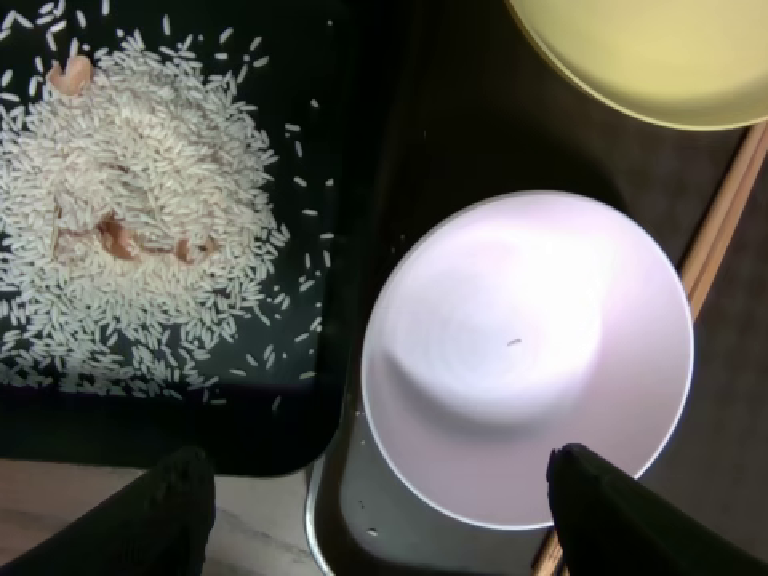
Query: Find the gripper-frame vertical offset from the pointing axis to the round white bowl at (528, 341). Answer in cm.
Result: down by 4.6 centimetres
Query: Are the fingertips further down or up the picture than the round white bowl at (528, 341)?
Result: down
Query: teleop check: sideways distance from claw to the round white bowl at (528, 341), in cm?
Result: right by 6.5 centimetres
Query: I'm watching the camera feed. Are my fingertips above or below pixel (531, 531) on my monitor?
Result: above
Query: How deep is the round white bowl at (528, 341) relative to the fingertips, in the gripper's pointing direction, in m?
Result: 0.120 metres
